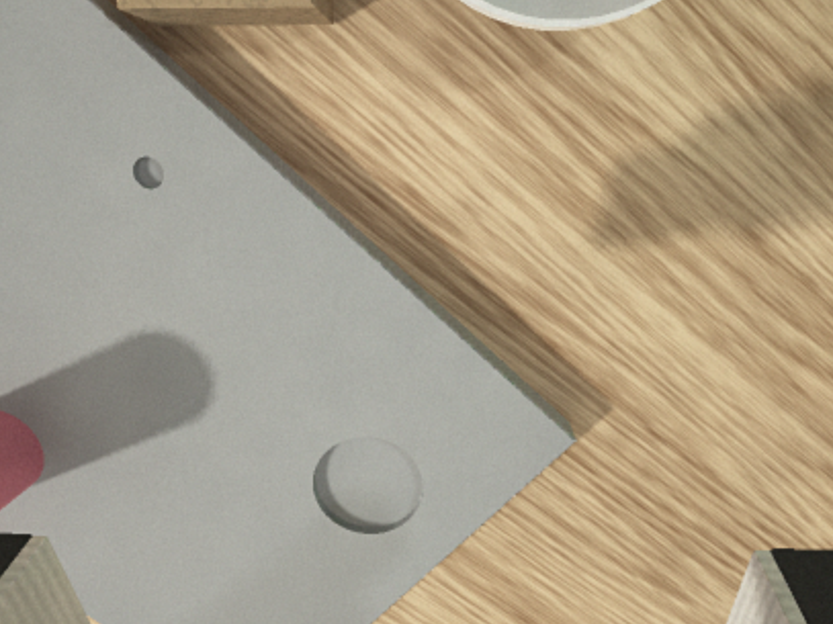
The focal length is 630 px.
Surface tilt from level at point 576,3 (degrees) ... 54
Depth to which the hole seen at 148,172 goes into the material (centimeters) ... 0.3
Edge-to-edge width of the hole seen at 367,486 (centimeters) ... 3.4
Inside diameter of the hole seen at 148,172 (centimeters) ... 0.8
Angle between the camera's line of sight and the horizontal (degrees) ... 75
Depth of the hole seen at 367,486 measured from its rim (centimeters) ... 0.4
